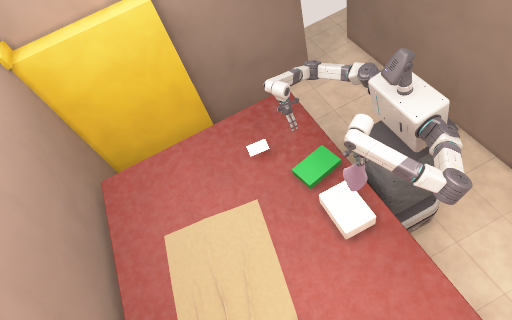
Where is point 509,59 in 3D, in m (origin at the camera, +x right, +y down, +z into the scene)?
(1.575, -0.625, 2.070)

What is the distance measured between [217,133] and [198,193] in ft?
1.582

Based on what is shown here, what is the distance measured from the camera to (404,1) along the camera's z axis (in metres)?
2.667

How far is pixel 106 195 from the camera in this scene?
88.83 inches

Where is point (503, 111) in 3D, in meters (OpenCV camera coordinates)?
(1.707, -0.334, 2.298)

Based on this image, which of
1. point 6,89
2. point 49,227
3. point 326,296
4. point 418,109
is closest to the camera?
point 418,109

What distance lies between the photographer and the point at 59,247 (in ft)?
5.571

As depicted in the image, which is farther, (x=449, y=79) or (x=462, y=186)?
(x=449, y=79)

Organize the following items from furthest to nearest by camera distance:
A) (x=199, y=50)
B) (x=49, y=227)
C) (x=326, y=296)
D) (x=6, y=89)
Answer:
(x=199, y=50), (x=6, y=89), (x=49, y=227), (x=326, y=296)

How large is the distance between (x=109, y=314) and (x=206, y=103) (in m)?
1.993

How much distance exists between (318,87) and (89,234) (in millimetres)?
2470

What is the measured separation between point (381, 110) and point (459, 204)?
1.243 m

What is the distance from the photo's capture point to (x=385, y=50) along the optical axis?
126.72 inches

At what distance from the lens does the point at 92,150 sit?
9.152ft

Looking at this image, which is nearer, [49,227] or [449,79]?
[49,227]

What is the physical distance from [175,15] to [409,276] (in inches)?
90.94

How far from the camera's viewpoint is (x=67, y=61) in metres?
2.248

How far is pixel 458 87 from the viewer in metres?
2.576

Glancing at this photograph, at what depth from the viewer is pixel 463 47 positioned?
2350mm

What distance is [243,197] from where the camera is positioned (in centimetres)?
199.8

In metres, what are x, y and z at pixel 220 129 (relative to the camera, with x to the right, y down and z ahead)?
(-0.252, -0.216, 2.365)

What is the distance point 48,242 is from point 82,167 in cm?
91.0

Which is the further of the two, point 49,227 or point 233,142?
point 233,142
